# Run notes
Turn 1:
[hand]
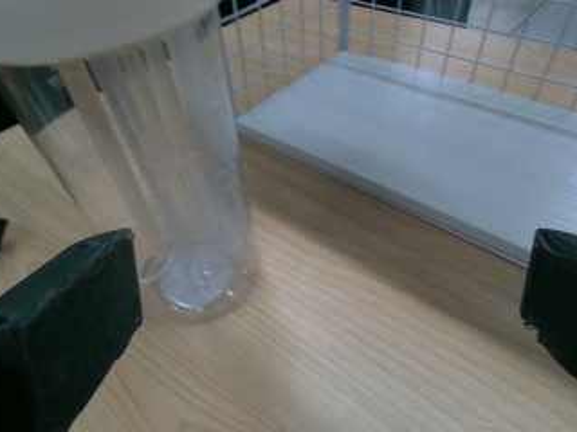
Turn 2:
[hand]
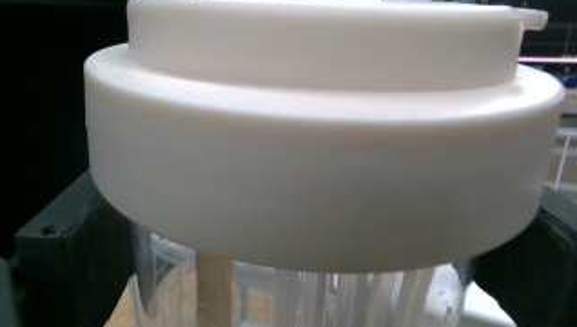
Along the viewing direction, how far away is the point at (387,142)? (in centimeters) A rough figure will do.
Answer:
5
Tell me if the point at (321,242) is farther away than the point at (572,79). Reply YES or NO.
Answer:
NO
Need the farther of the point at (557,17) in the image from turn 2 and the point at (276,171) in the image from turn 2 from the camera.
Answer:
point at (557,17) in the image from turn 2
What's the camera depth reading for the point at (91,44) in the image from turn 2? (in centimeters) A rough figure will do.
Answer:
114
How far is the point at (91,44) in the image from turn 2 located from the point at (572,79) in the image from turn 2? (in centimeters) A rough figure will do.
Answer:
161
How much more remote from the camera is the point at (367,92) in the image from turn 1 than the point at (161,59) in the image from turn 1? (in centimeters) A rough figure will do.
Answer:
23
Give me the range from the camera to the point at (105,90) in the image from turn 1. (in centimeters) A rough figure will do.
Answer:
12
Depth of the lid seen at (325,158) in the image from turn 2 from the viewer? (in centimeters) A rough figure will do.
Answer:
5
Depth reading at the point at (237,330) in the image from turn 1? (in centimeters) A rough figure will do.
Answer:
21
